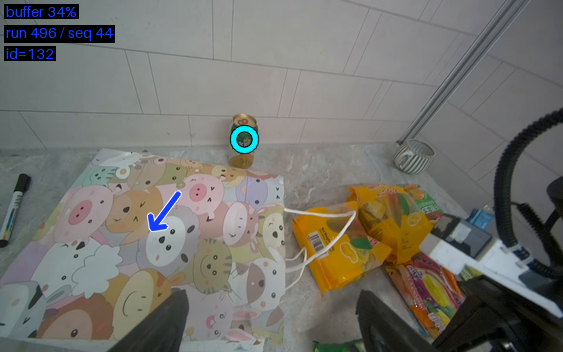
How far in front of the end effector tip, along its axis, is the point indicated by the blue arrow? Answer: Roughly 11.9cm.
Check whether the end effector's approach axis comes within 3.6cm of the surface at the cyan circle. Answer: No.
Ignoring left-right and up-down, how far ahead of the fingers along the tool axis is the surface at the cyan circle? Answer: 36.9cm along the approach axis.
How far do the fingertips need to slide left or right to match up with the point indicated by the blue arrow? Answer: 13.3cm to the left, more or less.
